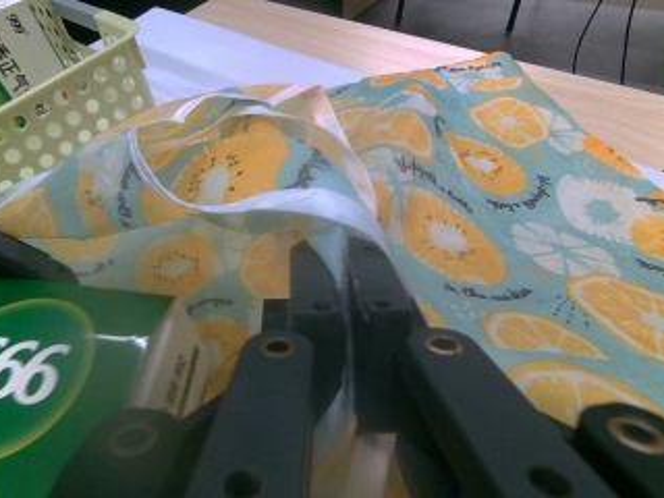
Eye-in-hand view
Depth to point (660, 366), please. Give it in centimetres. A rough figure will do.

18 cm

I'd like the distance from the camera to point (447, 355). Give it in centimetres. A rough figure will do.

7 cm

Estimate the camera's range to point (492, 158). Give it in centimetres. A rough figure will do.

26 cm

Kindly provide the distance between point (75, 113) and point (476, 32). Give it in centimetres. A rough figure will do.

163 cm

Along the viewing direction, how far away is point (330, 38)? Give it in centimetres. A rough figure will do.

45 cm

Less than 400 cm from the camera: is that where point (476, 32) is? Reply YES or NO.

YES

